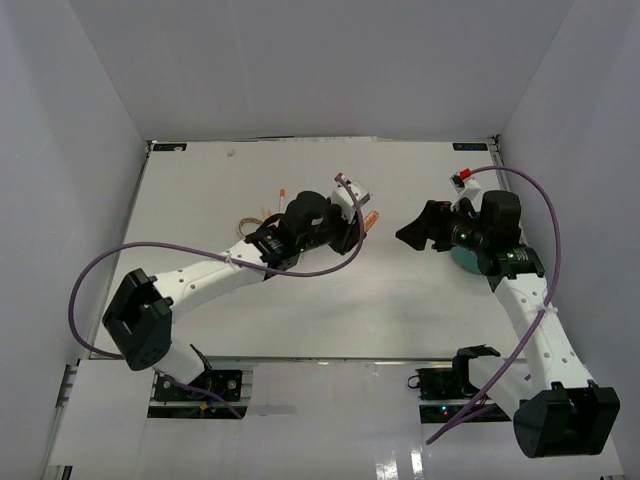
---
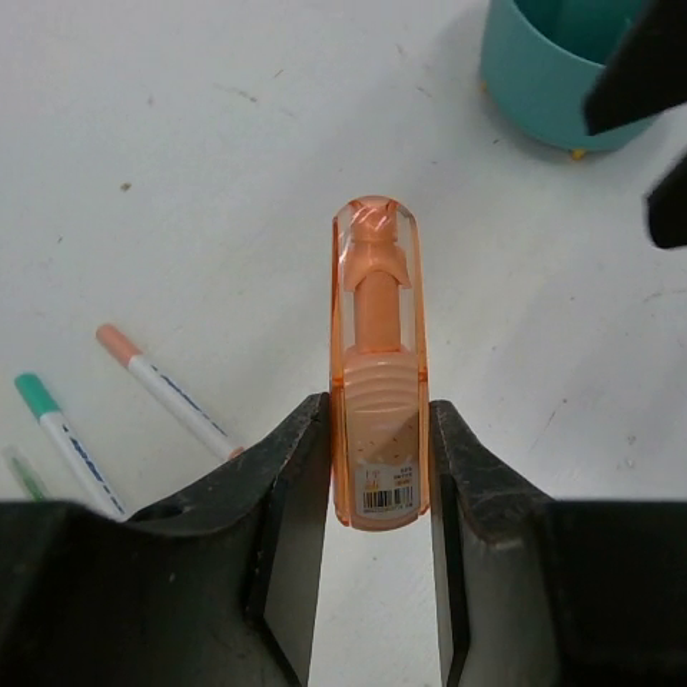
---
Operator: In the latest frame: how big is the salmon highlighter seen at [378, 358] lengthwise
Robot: It comes to about 8.4 cm.
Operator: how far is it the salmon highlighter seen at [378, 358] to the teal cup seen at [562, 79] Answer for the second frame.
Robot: roughly 29.2 cm
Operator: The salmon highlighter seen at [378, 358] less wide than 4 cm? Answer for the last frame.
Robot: Yes
